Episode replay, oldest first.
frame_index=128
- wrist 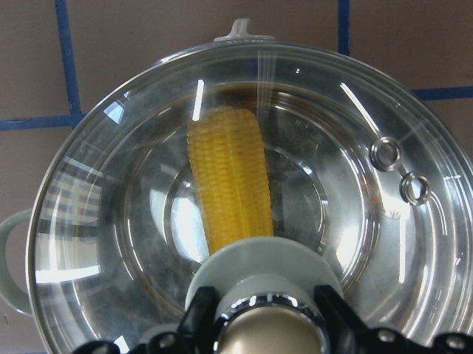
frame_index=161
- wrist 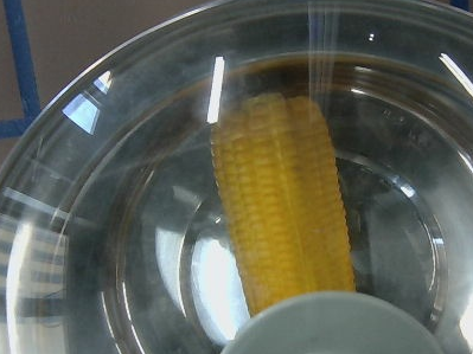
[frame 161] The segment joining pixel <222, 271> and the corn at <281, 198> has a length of 7.9 centimeters.
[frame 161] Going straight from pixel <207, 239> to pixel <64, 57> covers 13.1 centimeters.
